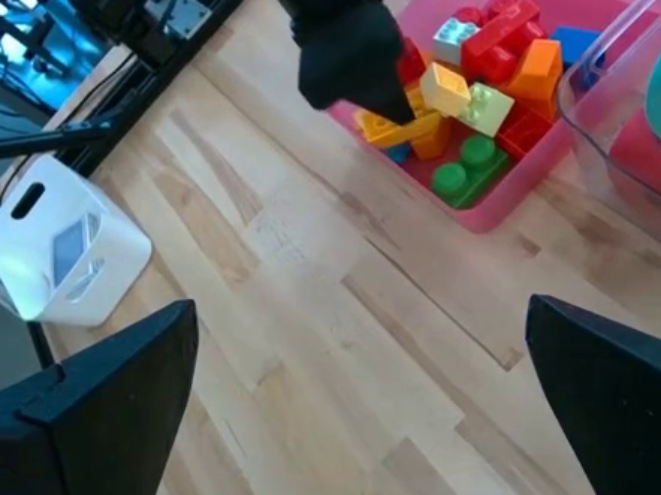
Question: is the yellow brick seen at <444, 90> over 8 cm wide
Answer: no

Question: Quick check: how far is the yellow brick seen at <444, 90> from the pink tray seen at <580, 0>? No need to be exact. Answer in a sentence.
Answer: The vector from the yellow brick seen at <444, 90> to the pink tray seen at <580, 0> has a length of 18 cm.

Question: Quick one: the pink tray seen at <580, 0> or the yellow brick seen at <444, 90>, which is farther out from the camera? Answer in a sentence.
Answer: Ranking the yellow brick seen at <444, 90> and the pink tray seen at <580, 0> by depth, the farther comes out as the pink tray.

